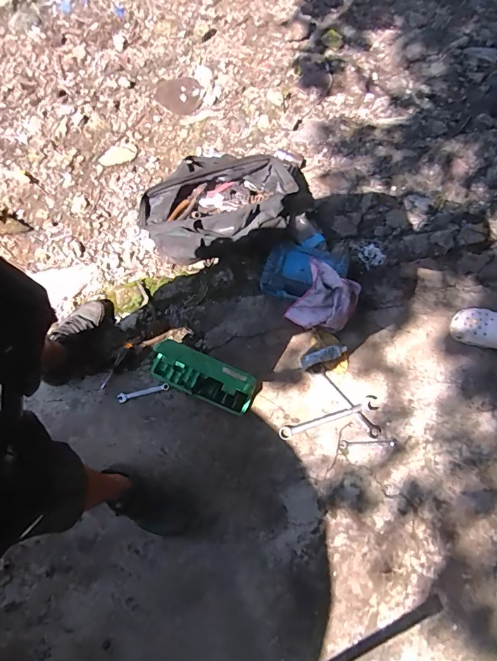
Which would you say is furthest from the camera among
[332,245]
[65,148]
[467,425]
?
[65,148]

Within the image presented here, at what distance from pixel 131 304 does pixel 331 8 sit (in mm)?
1463

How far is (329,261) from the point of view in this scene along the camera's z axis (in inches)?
46.83

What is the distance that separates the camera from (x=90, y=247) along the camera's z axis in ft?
4.385

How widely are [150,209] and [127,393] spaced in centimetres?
58.8

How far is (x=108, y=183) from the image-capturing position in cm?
138.5

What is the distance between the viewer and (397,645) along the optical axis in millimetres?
1002

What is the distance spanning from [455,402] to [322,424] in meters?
0.383

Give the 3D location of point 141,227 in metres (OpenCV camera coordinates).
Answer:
(-0.346, -0.335, 1.314)

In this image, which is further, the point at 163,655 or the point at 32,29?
the point at 32,29

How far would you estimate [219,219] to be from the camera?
1198 mm

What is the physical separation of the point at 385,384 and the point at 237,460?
1.534 feet

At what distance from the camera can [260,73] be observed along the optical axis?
1.515 metres

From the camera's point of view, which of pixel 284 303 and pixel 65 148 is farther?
pixel 65 148

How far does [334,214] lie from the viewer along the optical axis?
1.334 metres

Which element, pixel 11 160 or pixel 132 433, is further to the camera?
pixel 11 160

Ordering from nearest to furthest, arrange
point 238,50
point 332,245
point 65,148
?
point 332,245 < point 65,148 < point 238,50

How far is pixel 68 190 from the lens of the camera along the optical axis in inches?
54.41

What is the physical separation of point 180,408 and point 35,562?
529mm

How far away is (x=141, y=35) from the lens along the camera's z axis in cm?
157.9

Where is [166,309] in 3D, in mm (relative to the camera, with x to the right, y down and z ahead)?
(-249, -63, 1229)

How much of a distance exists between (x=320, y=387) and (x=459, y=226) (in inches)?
27.57

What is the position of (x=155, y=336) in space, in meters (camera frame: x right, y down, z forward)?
(-0.276, 0.018, 1.197)
